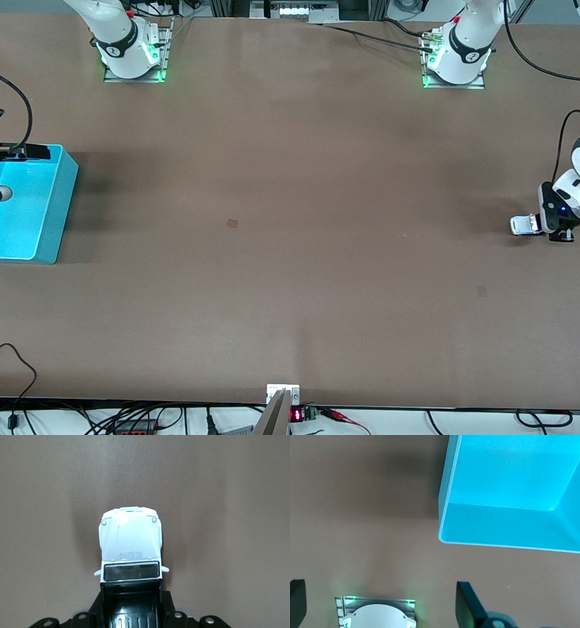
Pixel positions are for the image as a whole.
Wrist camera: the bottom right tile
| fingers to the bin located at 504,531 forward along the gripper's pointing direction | 24.8 centimeters. |
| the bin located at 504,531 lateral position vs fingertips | 18.3 centimeters right. |
